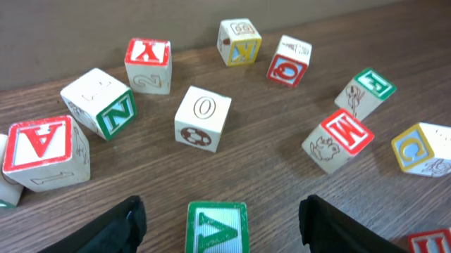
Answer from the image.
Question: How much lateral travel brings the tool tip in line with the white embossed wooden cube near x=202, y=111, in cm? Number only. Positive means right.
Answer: -1.5

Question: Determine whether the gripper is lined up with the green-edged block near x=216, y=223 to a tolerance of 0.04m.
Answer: Yes.

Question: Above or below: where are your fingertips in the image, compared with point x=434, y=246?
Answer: Above.

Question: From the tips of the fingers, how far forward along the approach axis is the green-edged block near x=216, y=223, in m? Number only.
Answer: 0.007

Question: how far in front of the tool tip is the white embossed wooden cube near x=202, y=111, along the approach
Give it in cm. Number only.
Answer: 6.6

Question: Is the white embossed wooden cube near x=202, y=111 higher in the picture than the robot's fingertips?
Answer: Yes.

